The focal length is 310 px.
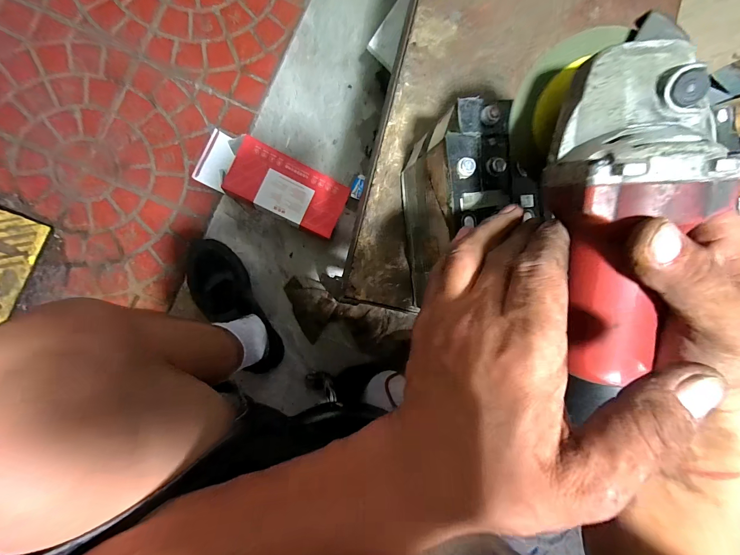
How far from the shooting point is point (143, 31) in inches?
24.78

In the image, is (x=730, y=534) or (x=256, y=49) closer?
(x=730, y=534)

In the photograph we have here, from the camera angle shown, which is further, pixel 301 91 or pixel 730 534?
pixel 301 91

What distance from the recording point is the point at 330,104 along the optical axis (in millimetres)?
681

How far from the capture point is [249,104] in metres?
0.648

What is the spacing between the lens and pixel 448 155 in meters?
0.243

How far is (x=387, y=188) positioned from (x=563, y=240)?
210 mm

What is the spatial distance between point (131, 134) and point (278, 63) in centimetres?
33.2

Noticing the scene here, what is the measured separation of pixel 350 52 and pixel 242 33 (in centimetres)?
22.8

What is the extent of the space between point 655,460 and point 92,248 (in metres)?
0.826

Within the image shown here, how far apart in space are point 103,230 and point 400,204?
0.622 meters

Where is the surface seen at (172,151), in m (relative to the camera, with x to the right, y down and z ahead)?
(-0.401, -0.256, 0.632)

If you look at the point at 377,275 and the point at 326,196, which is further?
the point at 326,196

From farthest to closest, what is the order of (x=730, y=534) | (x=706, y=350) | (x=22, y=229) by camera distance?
(x=22, y=229) > (x=730, y=534) > (x=706, y=350)

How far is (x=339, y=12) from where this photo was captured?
671 mm

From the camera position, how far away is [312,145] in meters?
0.670

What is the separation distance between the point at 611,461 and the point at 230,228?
66.9 centimetres

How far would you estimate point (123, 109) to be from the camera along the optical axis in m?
0.621

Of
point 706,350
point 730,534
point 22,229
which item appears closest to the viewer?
point 706,350

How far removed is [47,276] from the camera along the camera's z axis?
587 mm

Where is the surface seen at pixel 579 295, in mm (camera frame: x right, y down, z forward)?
(117, 10, 173)

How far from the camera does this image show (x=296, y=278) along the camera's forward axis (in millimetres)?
672

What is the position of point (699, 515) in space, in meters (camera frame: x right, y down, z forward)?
(0.220, 0.159, 0.207)
